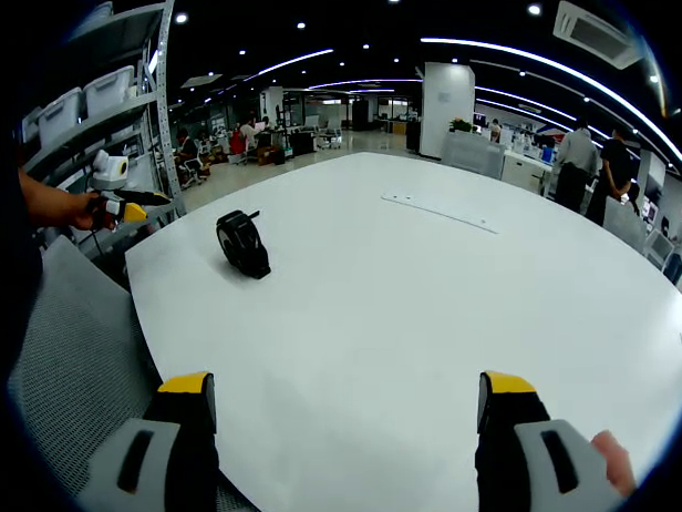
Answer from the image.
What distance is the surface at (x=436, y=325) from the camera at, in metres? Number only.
0.248

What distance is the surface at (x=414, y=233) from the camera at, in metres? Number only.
0.426

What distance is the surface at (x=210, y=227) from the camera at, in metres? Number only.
0.487

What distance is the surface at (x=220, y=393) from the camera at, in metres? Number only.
0.181

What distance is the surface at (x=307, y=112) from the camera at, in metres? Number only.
5.517

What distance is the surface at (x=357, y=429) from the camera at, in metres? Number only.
0.158

